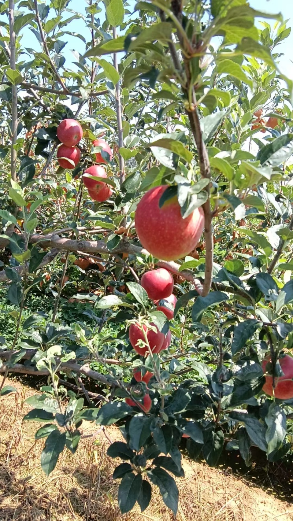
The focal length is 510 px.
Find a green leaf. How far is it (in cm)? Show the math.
Location: (275, 428)
Opposite edges: (272, 451), (276, 403)
Apparent span = √((276 - 272)² + (451 - 403)²) = 48 px
True span ≈ 7.6 cm
Depth = focal length × true span / apparent span = 510 × 7.6 / 48 = 80.8 cm
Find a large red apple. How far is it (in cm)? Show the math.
Location: (166, 226)
Opposite edges: (140, 200), (191, 250)
Apparent span = √((191 - 140)² + (250 - 200)²) = 71 px
True span ≈ 9.5 cm
Depth = focal length × true span / apparent span = 510 × 9.5 / 71 = 68.2 cm
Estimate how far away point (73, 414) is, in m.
0.925
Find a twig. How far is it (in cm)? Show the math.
Location: (119, 116)
Opposite edges: (114, 27), (122, 181)
Apparent span = √((122 - 114)² + (181 - 27)²) = 154 px
True span ≈ 33.8 cm
Depth = focal length × true span / apparent span = 510 × 33.8 / 154 = 111.9 cm
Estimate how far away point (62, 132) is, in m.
1.259
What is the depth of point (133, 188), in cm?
103.1
